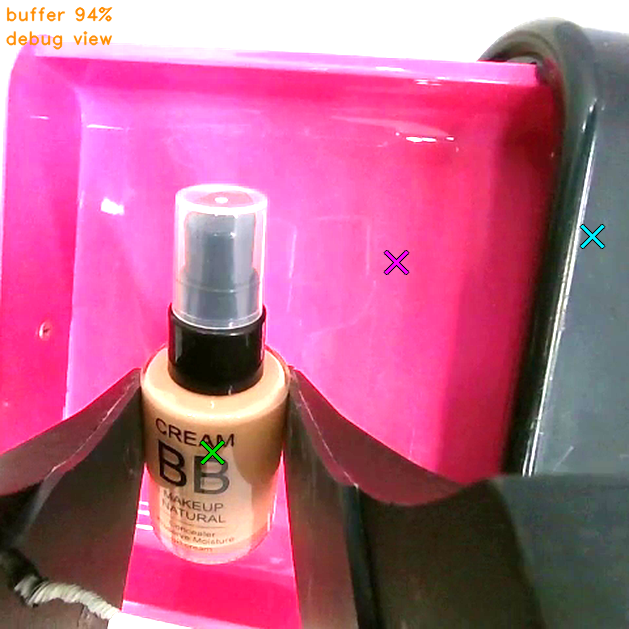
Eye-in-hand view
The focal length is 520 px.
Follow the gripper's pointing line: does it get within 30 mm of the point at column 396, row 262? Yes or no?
no

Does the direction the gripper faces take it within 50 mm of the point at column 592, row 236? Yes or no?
no

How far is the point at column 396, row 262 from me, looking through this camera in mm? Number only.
163

